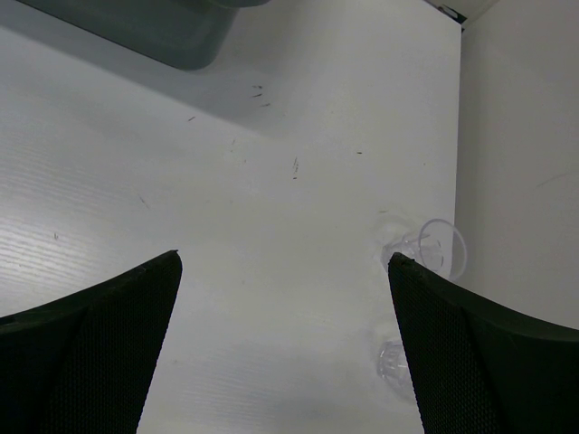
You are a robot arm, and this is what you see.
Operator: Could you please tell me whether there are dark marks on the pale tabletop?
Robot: Yes, there are several small dark marks on the tabletop.
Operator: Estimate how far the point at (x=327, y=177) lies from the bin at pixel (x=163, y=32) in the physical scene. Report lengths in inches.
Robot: 8.3
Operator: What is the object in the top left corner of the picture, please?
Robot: A grey-green bin
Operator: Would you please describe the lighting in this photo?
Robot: Rather dim, with soft shadows
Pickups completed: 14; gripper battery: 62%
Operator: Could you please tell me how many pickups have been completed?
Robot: 14 pickups
